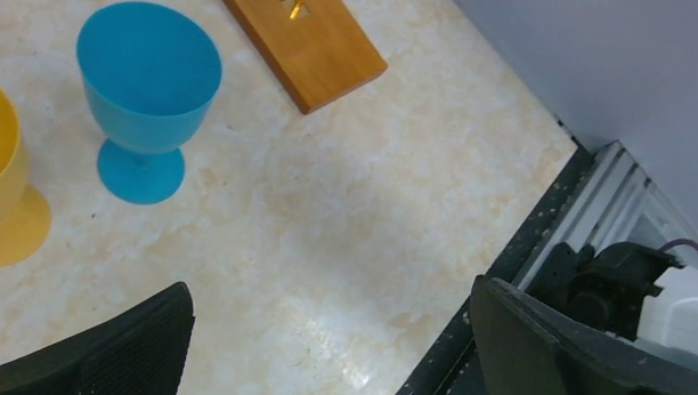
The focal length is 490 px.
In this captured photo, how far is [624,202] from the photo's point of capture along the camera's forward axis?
693 millimetres

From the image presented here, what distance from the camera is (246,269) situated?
17.80 inches

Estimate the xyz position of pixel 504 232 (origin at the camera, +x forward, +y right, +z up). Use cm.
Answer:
(59.4, 18.7, -4.2)

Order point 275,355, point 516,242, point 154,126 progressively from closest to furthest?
point 154,126 → point 275,355 → point 516,242

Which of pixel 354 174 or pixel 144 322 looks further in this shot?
pixel 354 174

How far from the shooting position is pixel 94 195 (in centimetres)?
41.9

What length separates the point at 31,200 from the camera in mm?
396

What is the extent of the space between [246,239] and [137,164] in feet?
0.386

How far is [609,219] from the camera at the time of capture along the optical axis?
0.670 meters

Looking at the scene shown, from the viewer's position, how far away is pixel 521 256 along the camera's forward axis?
597 mm

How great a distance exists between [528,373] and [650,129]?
71.1 centimetres

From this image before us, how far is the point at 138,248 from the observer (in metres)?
0.420

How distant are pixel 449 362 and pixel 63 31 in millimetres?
498

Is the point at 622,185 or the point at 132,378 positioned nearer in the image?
the point at 132,378

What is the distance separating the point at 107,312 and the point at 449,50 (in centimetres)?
50.6

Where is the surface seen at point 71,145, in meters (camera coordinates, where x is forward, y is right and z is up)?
(0.425, -0.242, 0.045)

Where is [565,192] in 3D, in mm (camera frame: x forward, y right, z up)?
(669, 290, 6)

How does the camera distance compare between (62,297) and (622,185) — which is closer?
(62,297)

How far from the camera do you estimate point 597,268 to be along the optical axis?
461mm

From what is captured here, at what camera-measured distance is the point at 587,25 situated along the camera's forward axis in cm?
66.1

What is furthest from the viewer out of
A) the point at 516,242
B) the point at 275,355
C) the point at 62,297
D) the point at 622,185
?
the point at 622,185

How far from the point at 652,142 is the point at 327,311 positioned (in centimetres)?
53.6

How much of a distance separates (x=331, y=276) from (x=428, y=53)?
32.4 cm
